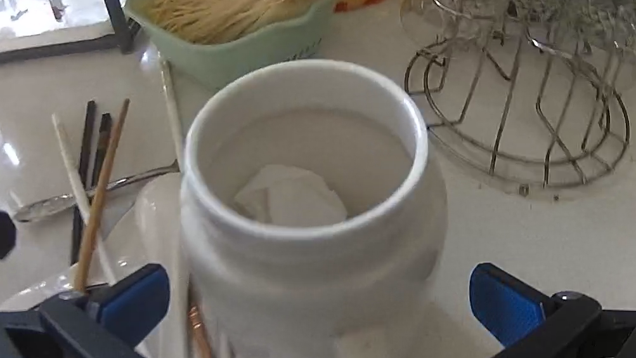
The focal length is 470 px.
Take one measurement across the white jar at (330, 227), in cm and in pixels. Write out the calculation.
Real size ≈ 7.4 cm
Edges: (182, 227), (446, 227)
Size in pixels = 446 - 182 = 264 px
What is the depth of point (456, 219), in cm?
25.2
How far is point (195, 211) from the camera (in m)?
0.122
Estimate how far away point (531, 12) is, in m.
0.287
